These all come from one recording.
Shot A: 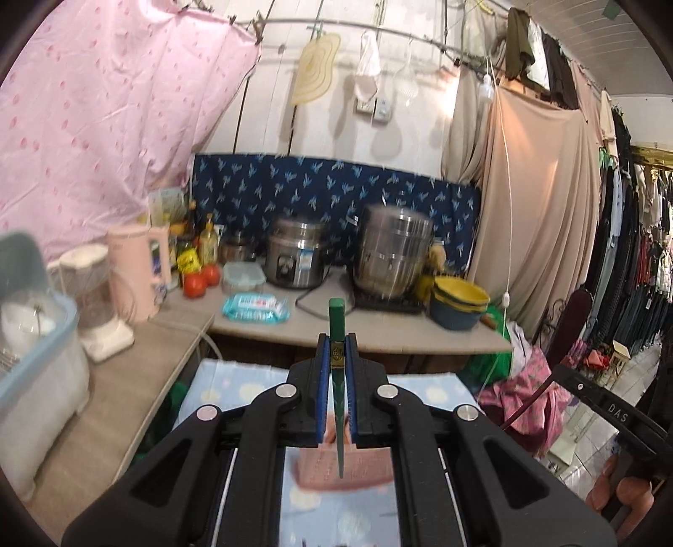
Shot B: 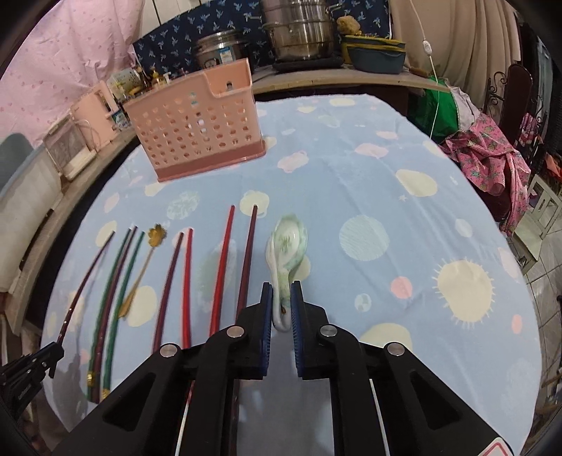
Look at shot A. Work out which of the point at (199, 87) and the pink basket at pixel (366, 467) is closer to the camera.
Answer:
the pink basket at pixel (366, 467)
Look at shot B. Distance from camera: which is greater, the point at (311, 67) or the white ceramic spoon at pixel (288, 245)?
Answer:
the point at (311, 67)
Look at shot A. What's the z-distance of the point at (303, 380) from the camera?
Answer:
~3.3 in
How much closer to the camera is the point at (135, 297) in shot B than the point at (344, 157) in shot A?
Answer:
39.9 in
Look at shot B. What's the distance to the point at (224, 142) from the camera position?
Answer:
~11.0 in
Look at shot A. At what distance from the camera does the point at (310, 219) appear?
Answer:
~40.0 in
